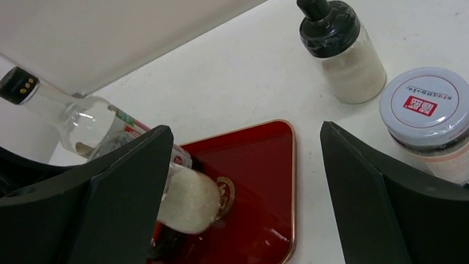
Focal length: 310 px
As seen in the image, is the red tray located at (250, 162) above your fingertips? no
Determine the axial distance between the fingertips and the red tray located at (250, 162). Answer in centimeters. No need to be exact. 11
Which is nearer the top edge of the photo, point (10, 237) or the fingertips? the fingertips
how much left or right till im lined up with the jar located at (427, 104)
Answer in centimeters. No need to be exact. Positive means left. -13
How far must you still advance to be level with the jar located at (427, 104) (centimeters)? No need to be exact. 5
